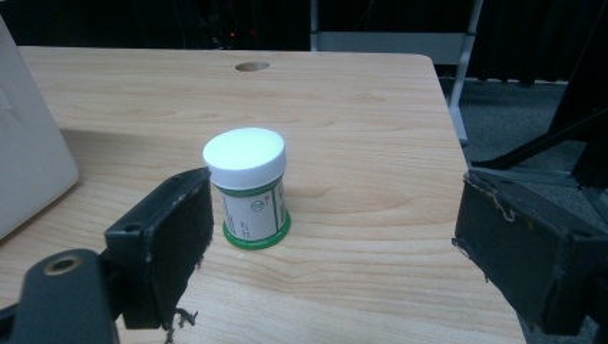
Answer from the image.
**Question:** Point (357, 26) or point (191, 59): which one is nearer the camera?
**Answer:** point (191, 59)

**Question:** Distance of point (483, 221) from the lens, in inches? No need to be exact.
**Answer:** 3 inches

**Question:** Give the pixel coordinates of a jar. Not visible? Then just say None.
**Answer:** (247, 187)

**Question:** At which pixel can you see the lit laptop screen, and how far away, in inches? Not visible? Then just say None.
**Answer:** None

